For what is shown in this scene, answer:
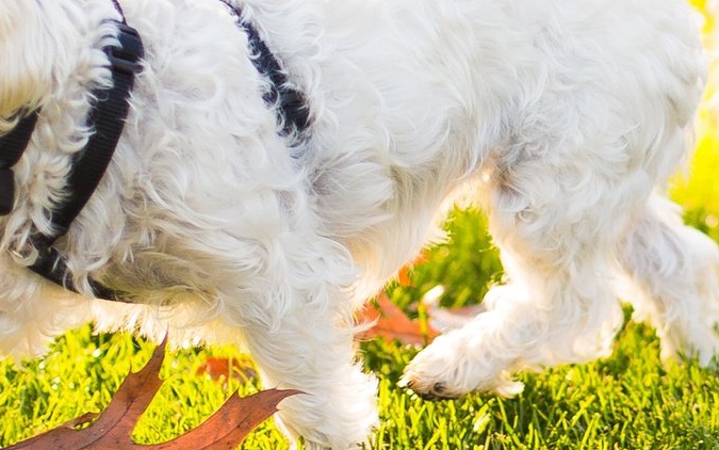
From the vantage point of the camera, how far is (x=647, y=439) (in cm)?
338

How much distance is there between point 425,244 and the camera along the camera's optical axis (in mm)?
3760

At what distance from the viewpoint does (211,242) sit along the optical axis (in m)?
2.90

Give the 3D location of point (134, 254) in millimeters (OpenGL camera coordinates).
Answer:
(-460, -59, -2952)

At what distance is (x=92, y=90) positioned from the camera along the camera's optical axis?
282 centimetres

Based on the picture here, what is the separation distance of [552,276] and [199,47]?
1164 millimetres

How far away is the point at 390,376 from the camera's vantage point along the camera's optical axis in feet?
12.6

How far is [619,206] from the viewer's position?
3603 mm

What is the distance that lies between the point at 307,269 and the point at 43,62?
0.75 m

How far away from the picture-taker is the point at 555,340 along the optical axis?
363 centimetres

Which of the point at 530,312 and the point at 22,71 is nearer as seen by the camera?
the point at 22,71

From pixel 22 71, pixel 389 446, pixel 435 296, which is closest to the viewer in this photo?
pixel 22 71

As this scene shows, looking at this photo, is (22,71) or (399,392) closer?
(22,71)

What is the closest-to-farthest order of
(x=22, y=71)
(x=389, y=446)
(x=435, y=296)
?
(x=22, y=71) → (x=389, y=446) → (x=435, y=296)

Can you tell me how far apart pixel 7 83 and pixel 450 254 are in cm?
214

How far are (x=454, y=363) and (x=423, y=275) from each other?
34.8 inches

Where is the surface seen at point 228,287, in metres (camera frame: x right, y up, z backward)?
(-0.27, -0.13, -3.01)

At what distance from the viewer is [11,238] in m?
2.95

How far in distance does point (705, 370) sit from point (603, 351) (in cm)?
30

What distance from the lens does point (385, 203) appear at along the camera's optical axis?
3294mm

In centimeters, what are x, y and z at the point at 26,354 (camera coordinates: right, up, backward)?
(-78, -30, -341)

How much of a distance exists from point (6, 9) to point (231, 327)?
88 centimetres
